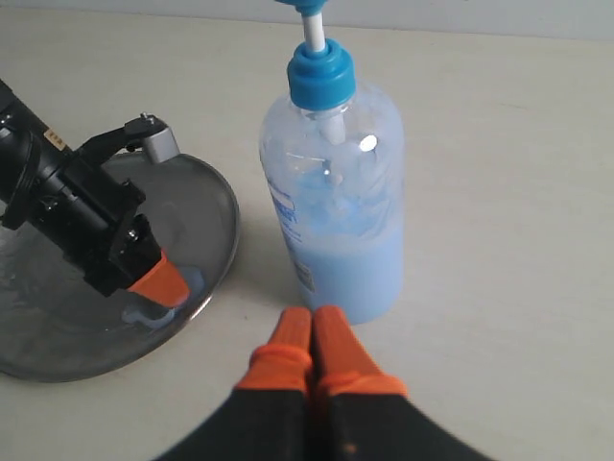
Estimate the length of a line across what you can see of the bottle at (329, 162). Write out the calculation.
Physical size ≈ 8.3 cm
Endpoints: (261, 162), (403, 162)
Size in the image = 403 − 261 = 142 px
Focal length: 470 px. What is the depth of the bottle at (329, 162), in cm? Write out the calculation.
Distance from the camera = focal length × physical size / size in the image = 470 × 8.3 / 142 = 27.5 cm
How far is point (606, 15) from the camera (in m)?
0.536
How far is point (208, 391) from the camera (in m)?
0.367
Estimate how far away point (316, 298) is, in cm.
36.1
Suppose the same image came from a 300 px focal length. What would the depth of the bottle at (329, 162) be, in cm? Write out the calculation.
Distance from the camera = focal length × physical size / size in the image = 300 × 8.3 / 142 = 17.5 cm
